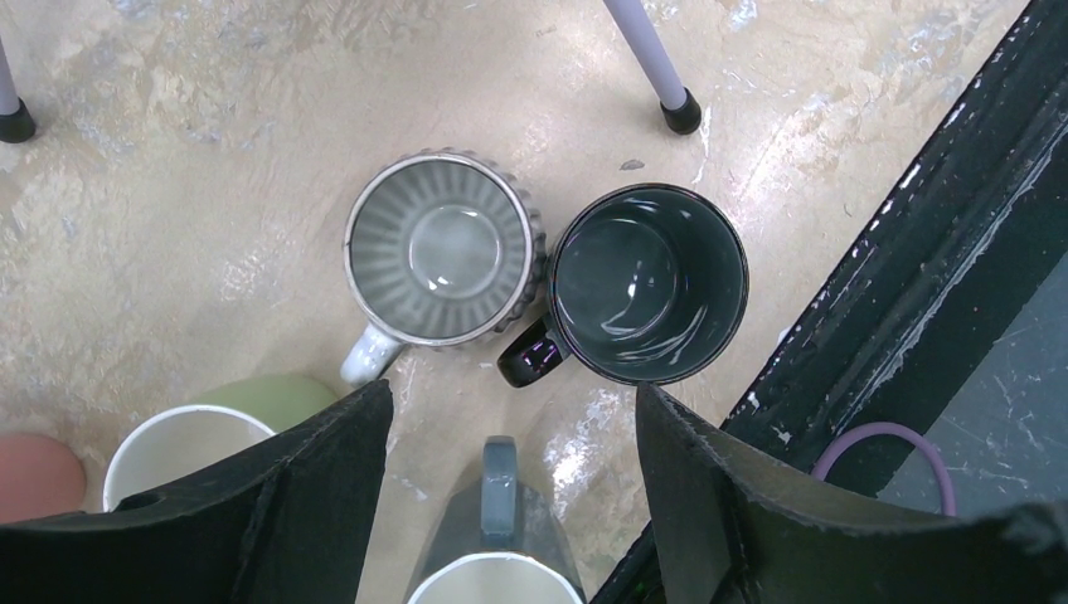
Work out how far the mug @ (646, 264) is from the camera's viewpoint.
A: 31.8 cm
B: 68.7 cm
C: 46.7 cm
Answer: A
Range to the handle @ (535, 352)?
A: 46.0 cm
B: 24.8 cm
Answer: B
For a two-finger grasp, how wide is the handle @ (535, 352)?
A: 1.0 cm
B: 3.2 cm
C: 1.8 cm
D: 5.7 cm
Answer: B
